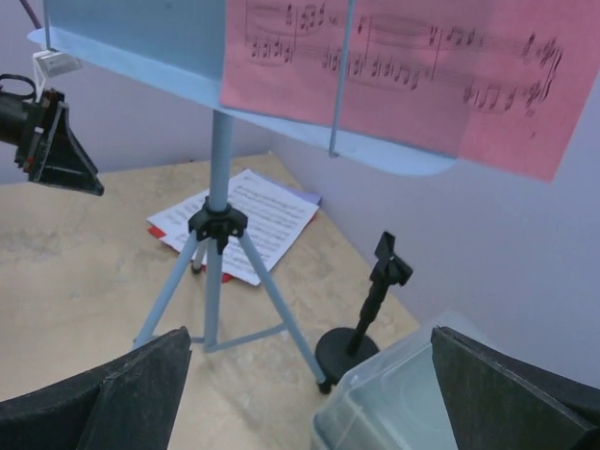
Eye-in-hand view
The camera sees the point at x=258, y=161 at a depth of 1.086 meters.
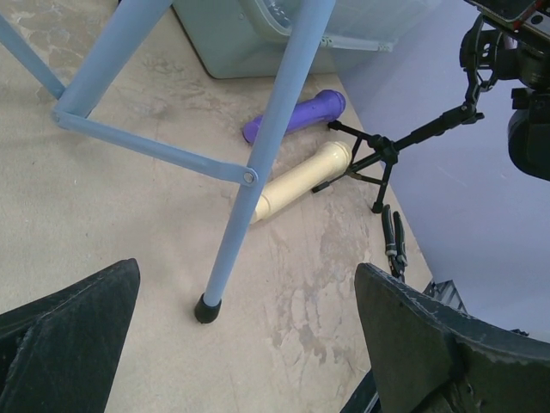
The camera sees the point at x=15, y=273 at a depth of 0.222 meters.
